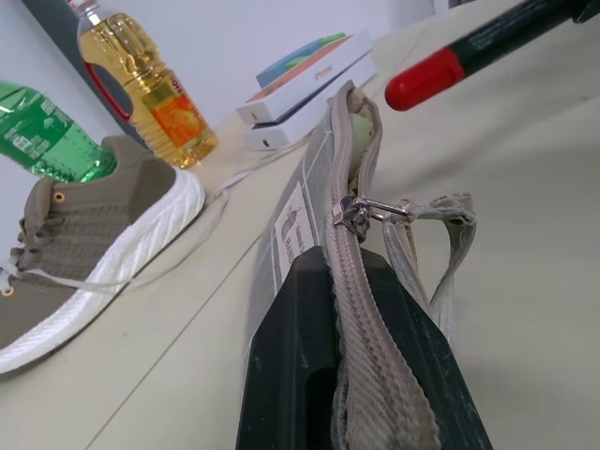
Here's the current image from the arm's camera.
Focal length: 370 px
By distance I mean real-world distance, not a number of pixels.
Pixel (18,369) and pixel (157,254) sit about 0.150 m from each other.
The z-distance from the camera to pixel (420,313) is 0.065 m.
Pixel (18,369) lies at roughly 0.318 m from the camera.
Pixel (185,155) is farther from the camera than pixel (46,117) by 0.246 m.
